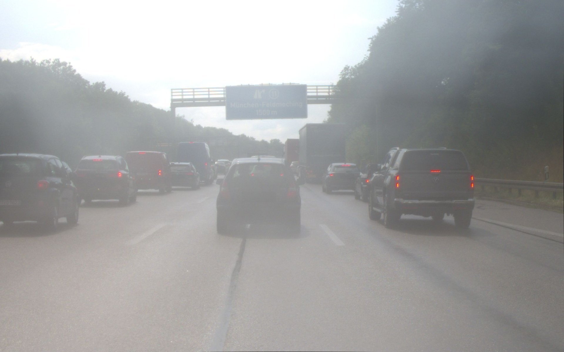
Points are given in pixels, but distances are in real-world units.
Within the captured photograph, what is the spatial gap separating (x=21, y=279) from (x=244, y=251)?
15.8 ft

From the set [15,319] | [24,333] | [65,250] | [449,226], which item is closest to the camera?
[24,333]

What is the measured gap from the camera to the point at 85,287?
11.8 meters

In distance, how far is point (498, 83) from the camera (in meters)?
59.3

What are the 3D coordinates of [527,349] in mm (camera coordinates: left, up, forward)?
(-1993, -1423, 8121)

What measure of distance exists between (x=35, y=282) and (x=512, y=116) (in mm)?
49087

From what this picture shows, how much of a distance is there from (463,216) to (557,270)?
7.55 metres

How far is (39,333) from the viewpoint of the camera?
8.83 m

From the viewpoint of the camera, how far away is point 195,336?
8.72 m

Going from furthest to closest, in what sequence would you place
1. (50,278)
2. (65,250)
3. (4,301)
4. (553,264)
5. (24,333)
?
1. (65,250)
2. (553,264)
3. (50,278)
4. (4,301)
5. (24,333)

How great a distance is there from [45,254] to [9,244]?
1.96m

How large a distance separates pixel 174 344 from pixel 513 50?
49906mm

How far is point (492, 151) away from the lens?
5676cm

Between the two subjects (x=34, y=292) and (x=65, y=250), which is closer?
(x=34, y=292)

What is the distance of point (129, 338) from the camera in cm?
855

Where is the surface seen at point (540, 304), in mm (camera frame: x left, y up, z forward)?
(-2753, -1393, 10665)

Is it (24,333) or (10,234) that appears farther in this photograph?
(10,234)

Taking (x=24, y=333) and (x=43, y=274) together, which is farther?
(x=43, y=274)

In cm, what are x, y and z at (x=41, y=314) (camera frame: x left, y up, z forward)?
(235, -139, 989)

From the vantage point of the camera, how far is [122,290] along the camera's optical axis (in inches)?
469

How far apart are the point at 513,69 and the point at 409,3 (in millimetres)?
26506

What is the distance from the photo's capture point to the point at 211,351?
8.10 m

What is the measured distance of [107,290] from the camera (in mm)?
11872
